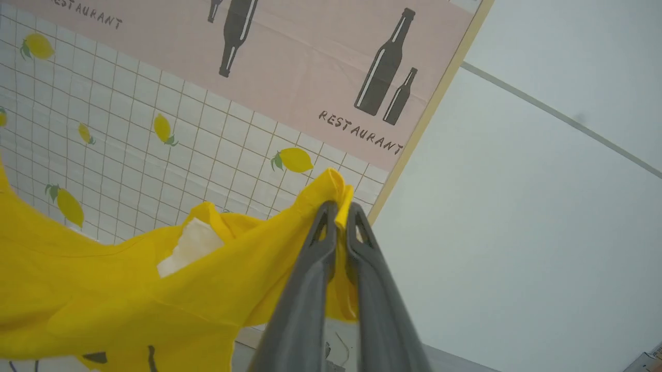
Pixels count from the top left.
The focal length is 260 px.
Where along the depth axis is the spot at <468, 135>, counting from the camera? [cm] 64.5
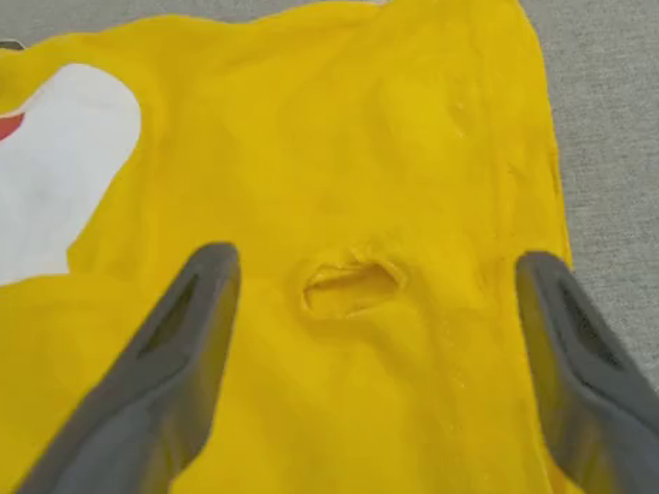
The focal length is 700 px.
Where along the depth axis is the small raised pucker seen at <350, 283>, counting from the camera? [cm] 17.8
